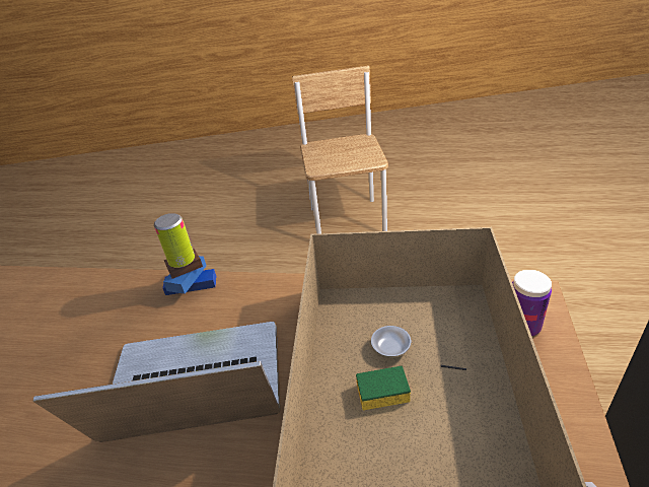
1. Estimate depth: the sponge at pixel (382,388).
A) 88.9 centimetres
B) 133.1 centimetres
A
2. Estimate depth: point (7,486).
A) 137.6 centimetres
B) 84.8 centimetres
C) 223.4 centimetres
B
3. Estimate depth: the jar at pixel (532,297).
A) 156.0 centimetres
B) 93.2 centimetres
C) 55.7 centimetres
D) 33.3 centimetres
B
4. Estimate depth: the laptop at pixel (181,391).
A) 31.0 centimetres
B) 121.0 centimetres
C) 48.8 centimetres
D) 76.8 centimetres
D
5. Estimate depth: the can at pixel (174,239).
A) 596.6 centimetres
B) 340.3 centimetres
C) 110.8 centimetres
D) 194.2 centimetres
C
